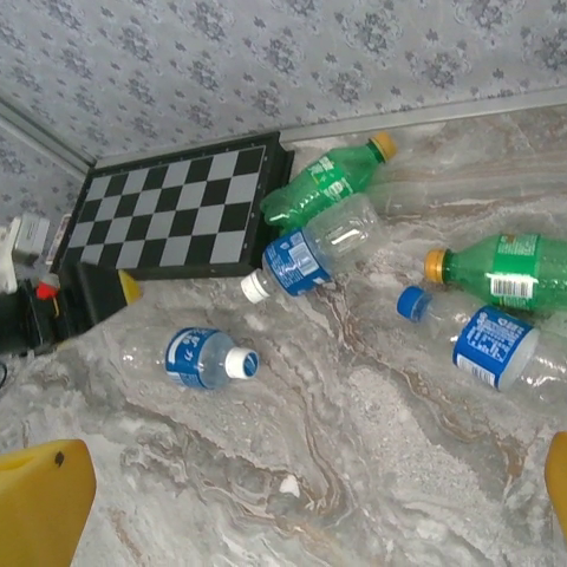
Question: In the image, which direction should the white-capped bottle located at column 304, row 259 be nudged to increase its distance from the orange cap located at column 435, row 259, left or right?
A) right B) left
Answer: B

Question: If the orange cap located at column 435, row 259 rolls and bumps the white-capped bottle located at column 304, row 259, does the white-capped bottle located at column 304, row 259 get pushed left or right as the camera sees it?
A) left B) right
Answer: A

